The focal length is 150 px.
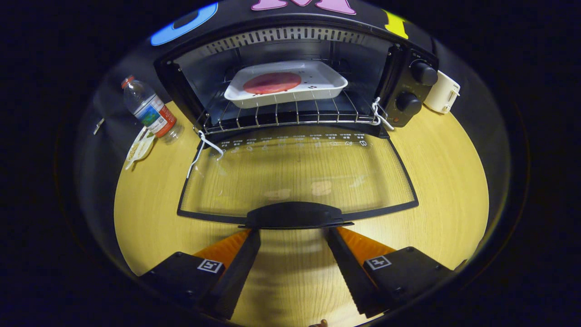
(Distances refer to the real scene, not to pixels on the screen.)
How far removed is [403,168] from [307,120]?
16.2cm

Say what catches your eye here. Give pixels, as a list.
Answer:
- wire rack [290,116]
- toaster oven [295,77]
- small packet [140,147]
- food [272,82]
- plastic bottle [147,109]
- small white appliance [442,93]

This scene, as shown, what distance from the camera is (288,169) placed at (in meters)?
0.171

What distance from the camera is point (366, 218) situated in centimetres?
14.4

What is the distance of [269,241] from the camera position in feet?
0.443

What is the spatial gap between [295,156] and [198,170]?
0.137m

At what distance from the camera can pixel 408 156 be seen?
7.16 inches

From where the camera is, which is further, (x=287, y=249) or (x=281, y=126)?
(x=281, y=126)

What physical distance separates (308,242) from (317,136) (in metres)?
0.150

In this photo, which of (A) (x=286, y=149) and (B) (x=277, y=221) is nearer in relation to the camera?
(B) (x=277, y=221)

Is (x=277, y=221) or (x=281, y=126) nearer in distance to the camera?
(x=277, y=221)

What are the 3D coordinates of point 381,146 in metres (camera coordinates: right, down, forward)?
(0.126, -0.032, 0.186)

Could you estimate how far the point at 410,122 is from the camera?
0.708 ft

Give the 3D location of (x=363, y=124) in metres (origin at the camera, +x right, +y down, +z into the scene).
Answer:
(0.100, -0.069, 0.190)

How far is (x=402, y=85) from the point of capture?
11.7cm

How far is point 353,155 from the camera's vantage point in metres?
0.179

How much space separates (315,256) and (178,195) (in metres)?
0.209

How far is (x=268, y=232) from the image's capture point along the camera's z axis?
0.140 m
